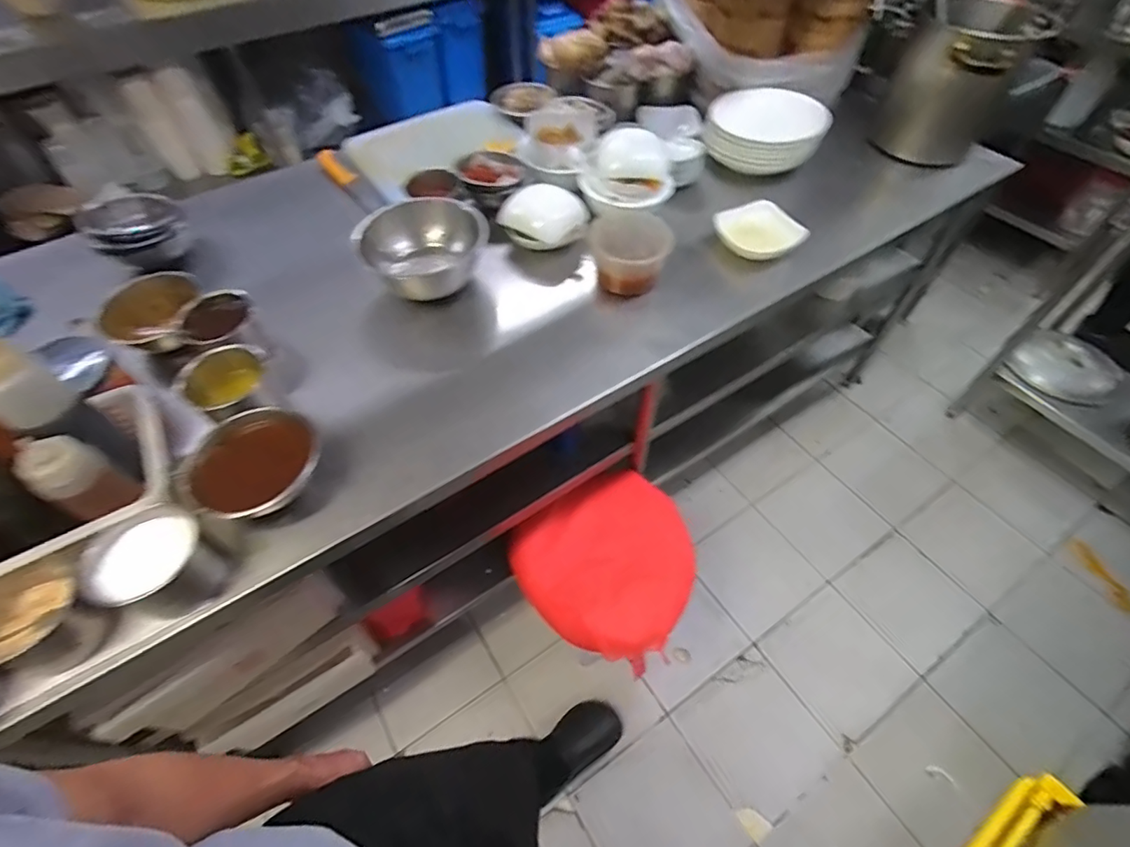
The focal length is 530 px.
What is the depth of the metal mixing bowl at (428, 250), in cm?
100.2
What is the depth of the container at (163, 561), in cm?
66.2
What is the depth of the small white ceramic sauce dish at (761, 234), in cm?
105.7
